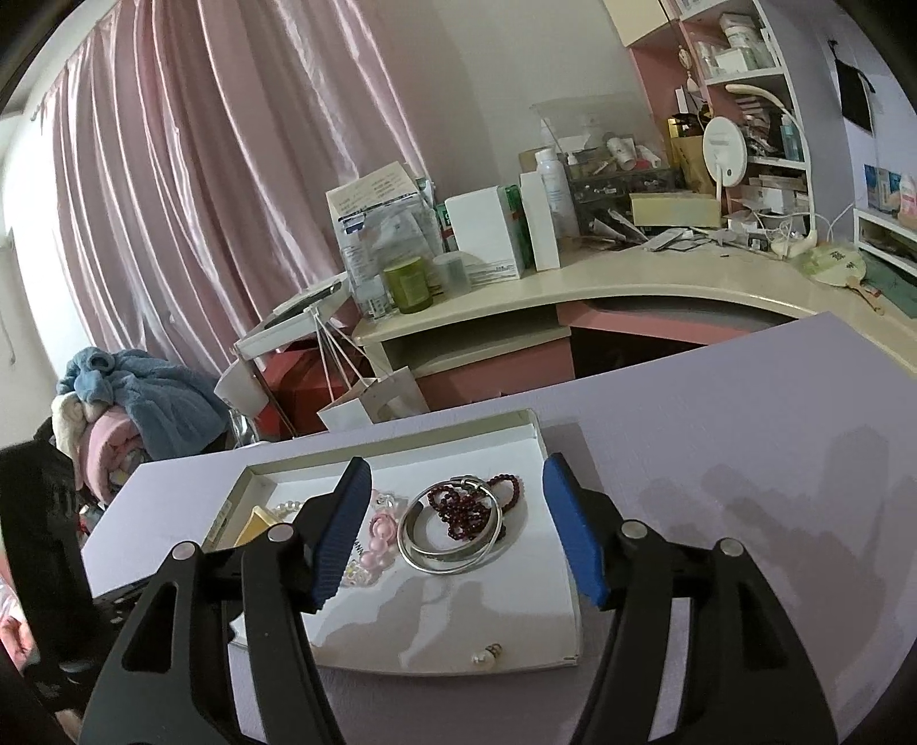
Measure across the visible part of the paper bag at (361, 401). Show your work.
Real span ≈ 19.9 cm
Endpoints: (319, 411), (419, 389)
Span in pixels = √((419 - 319)² + (411 - 389)²) = 102 px
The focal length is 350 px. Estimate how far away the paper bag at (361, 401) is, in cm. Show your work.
Depth = focal length · real span / span in pixels = 350 · 19.9 / 102 = 68.3 cm
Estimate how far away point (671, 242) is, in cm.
61.4
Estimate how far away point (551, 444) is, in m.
0.270
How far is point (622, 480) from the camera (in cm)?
21.6
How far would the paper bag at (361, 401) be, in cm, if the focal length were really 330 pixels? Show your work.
Depth = focal length · real span / span in pixels = 330 · 19.9 / 102 = 64.4 cm
